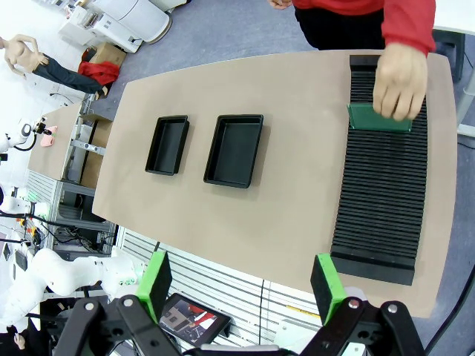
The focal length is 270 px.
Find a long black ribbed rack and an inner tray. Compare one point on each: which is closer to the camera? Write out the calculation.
Long black ribbed rack: at (375, 244), depth ≈ 46.2 cm
Inner tray: at (168, 140), depth ≈ 84.1 cm
Depths: 46.2 < 84.1
Closer: long black ribbed rack
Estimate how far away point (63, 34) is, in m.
2.472
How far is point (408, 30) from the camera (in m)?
0.307
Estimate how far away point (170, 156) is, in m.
0.822
